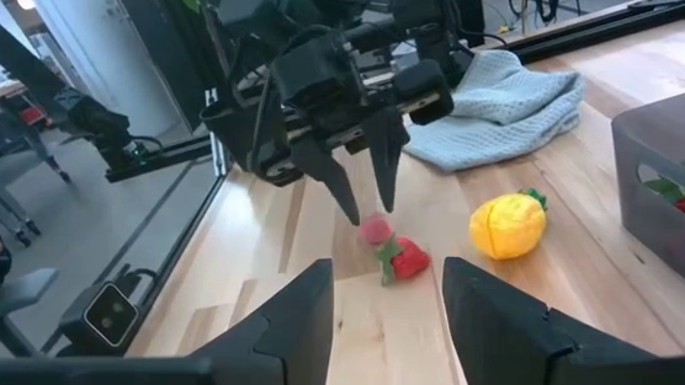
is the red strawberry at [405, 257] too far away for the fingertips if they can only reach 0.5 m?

Nope.

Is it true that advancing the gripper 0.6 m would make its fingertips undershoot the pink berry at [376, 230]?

Nope.

